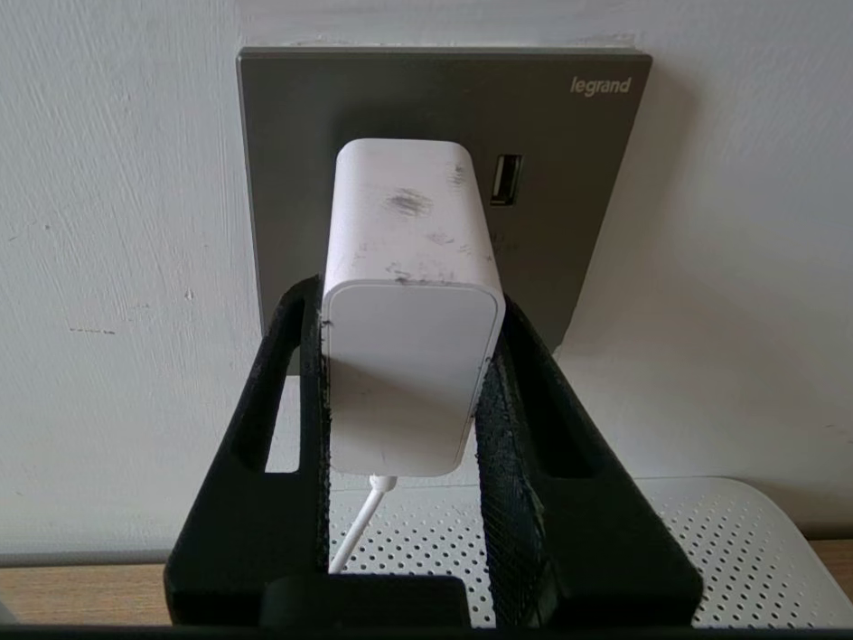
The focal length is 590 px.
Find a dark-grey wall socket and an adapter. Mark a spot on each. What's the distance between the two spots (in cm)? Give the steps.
Dark-grey wall socket: at (443, 98), depth ~ 12.3 cm
Adapter: at (410, 305), depth ~ 9.4 cm
Gap in the image plane ~ 4.5 cm
Depth gap = 12.3 - 9.4 = 2.9 cm
Straight-line distance = sqrt(gap in the image plane**2 + depth gap**2) = sqrt(4.5**2 + 2.9**2) = 5.4 cm
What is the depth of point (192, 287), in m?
0.162
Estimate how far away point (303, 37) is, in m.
0.123
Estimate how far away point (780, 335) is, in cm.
17.8
